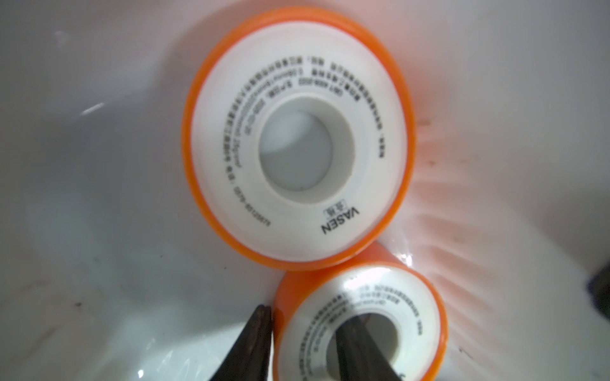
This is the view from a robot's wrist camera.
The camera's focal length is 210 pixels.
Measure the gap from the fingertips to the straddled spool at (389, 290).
4.1 cm
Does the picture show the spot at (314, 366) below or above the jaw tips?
below
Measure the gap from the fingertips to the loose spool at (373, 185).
6.3 cm
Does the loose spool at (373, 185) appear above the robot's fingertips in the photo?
yes
